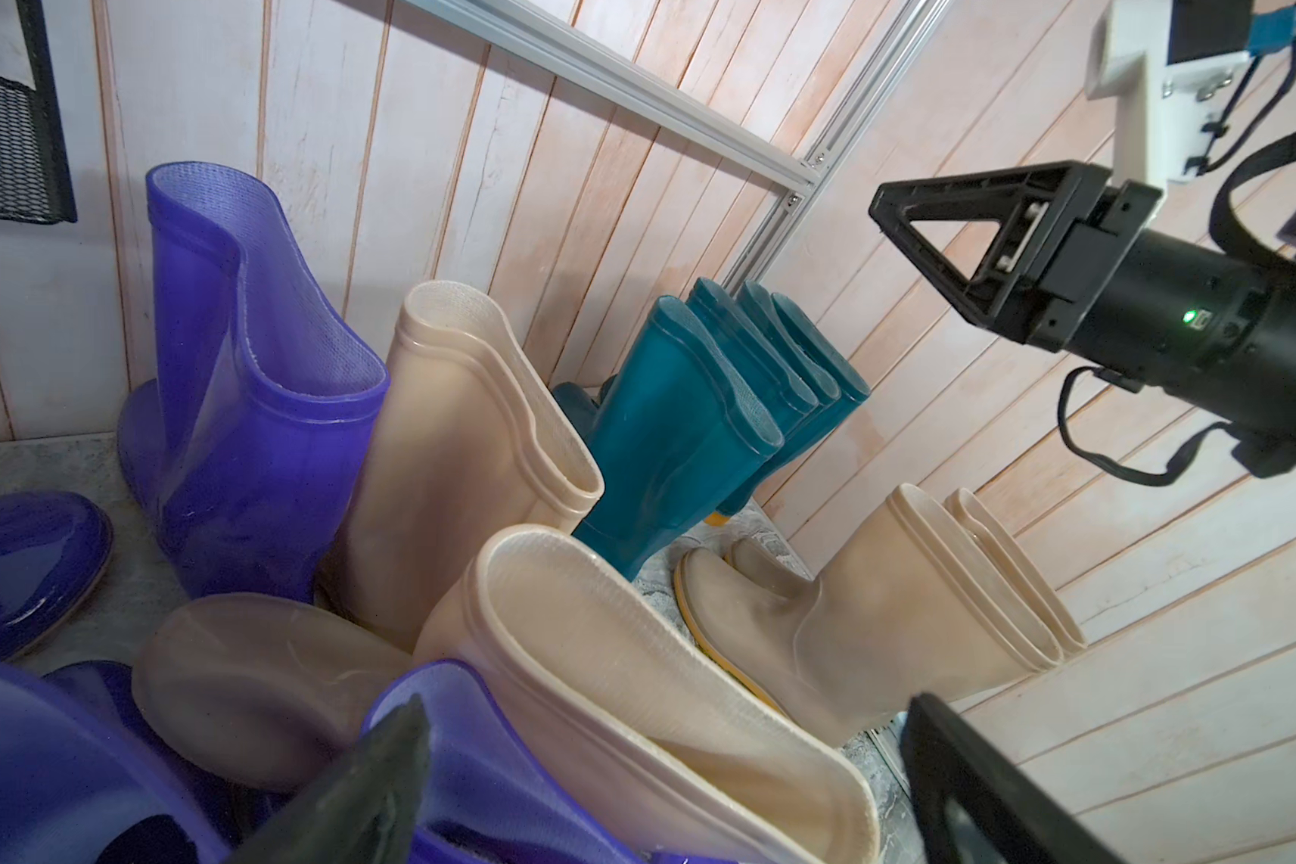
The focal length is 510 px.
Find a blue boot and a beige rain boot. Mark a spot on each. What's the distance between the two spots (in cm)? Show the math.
Blue boot: at (686, 433), depth ≈ 44.3 cm
Beige rain boot: at (898, 626), depth ≈ 43.1 cm
Difference in the image plane ≈ 23.5 cm
Depth difference = 44.3 - 43.1 = 1.2 cm
Total distance = √(difference in the image plane² + depth difference²) = √(23.5² + 1.2²) = 23.5 cm
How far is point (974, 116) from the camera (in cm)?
61.1
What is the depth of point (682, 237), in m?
0.68
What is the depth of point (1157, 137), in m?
0.22
